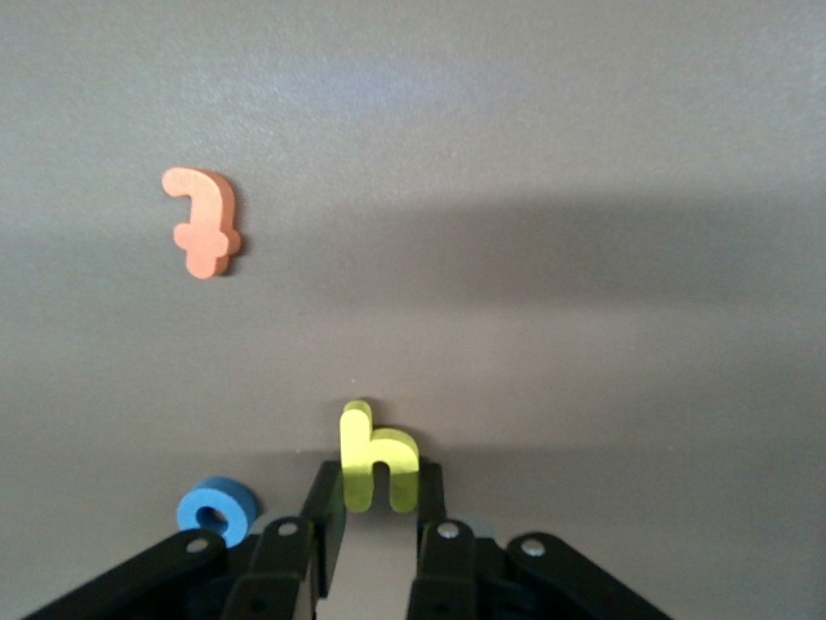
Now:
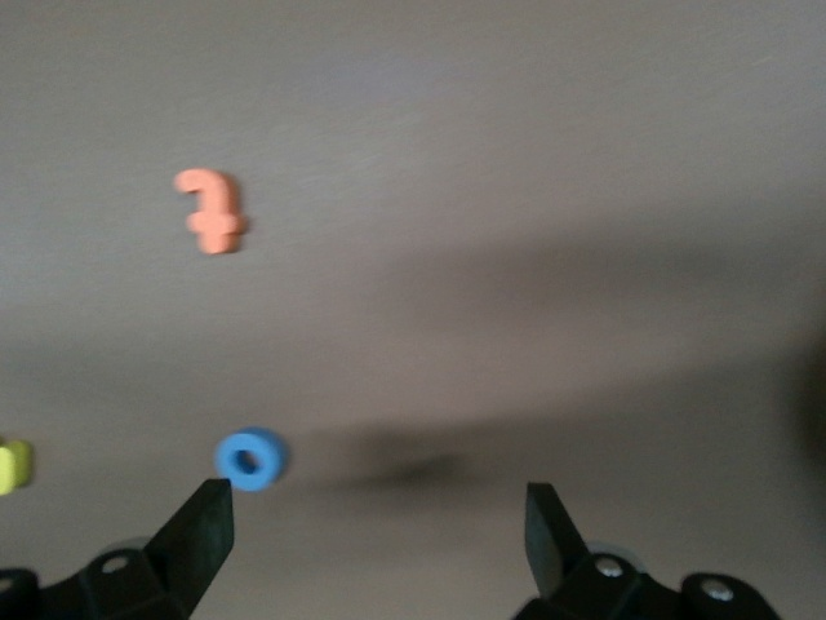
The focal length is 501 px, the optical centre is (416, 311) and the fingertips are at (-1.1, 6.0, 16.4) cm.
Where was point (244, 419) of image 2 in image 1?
[212, 470]
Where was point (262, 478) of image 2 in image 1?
[232, 533]
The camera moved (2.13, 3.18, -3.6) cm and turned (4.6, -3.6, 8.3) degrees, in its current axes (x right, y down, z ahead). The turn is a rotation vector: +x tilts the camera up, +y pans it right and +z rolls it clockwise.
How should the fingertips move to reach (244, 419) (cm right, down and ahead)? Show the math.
In image 1: (212, 470)
Lens distortion: small
Without the rotation = (212, 470) rotated by (-4.6, 3.6, -8.3) degrees = (270, 537)
Disparity in y = 537 − 419 = 118 px
Pixels from centre = 537 − 311 = 226 px
Depth = (focal length × move down − pixels from centre × move ahead) ÷ disparity = (501 × 3.18 − 226 × (-3.6)) ÷ 118 = (1593.18 − (-813.6)) ÷ 118 = 2406.78 ÷ 118 = 20.4 cm
Right of the camera = (x − centre x) × depth ÷ focal length = (244 − 416) × 20.4 ÷ 501 = -7.0 cm
Down from the camera = (y − centre y) × depth ÷ focal length = (419 − 311) × 20.4 ÷ 501 = 4.4 cm
From the fingertips = (right, down, depth) − fingertips = (-7.0, 4.4, 20.4) − (-1.1, 6.0, 16.4) = (-5.9, -1.6, 4.0) cm
Would the fingertips close on that exact spot? no
